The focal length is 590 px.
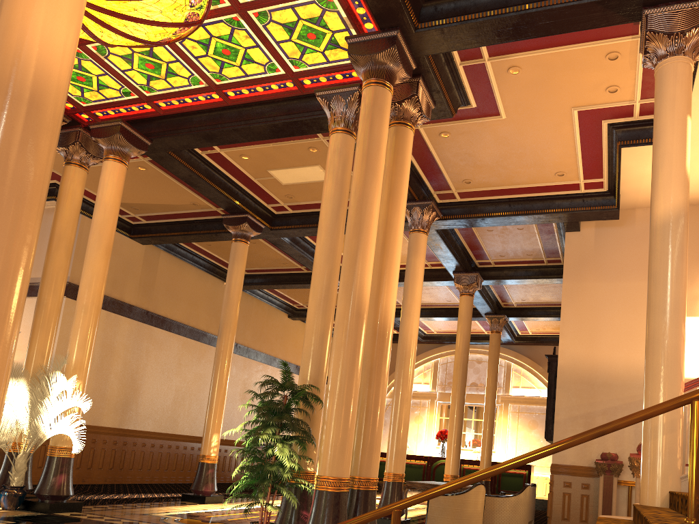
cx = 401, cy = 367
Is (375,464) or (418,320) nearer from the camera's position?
(375,464)

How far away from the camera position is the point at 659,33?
19.6 feet

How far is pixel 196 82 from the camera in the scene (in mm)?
8449

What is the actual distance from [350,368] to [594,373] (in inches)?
253

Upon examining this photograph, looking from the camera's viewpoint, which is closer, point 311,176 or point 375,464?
point 375,464

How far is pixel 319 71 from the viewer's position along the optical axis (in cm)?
791

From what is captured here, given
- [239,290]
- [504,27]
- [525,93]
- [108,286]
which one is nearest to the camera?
[504,27]

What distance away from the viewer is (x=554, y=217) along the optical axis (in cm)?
1115

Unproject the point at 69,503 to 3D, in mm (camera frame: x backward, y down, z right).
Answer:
(-8497, 1951, -4654)

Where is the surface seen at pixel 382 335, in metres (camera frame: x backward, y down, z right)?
(-7.12, -0.39, -0.17)

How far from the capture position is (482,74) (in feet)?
25.4

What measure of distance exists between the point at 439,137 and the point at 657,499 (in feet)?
21.3

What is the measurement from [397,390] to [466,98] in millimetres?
4834

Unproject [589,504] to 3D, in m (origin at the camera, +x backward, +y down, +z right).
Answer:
(-10.74, 2.48, 3.53)

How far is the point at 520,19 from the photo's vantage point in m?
6.35

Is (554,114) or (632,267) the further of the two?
(632,267)

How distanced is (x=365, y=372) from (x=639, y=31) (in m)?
4.98

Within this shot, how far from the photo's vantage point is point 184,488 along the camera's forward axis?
579 inches

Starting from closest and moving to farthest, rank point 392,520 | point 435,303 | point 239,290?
point 392,520 → point 239,290 → point 435,303

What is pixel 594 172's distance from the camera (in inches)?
394

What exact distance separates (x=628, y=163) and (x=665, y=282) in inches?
200

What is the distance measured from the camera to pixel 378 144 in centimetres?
668

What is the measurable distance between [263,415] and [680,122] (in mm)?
5157
